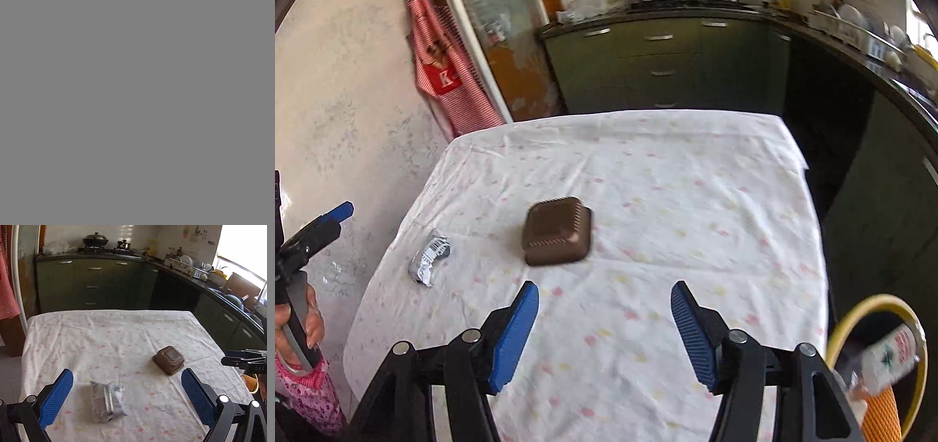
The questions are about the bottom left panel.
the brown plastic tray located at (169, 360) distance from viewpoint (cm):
29.5
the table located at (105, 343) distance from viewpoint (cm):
33.5
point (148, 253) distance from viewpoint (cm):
185.8
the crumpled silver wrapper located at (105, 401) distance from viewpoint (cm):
19.2
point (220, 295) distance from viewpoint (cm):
87.4
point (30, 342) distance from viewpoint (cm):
26.0
